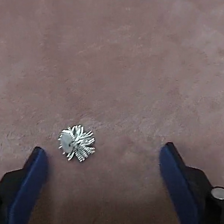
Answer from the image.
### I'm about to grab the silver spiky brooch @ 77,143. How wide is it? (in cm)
It's about 1.9 cm across.

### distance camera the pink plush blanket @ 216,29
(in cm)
About 14.1 cm.

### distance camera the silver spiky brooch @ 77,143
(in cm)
Around 12.0 cm.

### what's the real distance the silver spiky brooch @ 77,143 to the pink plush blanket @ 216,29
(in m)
roughly 0.118 m

